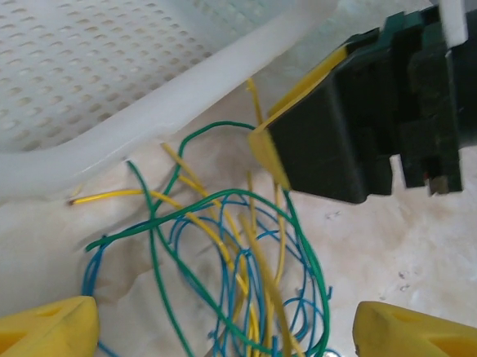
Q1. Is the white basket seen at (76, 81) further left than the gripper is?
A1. Yes

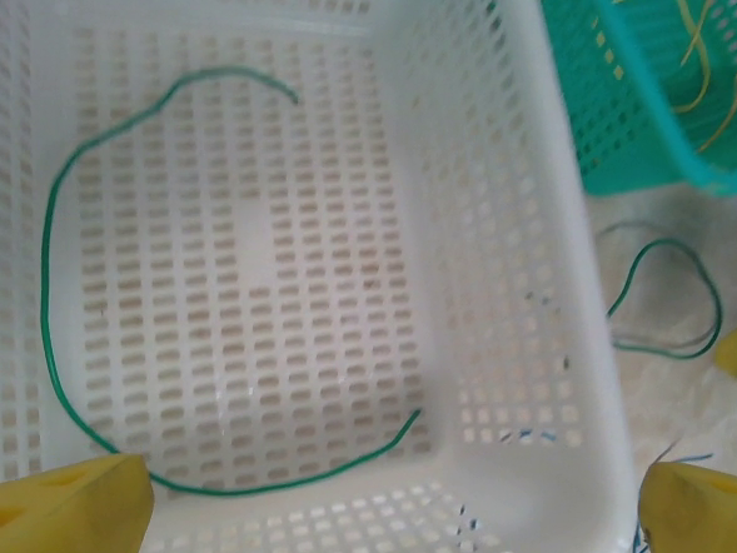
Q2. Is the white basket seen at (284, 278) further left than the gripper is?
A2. Yes

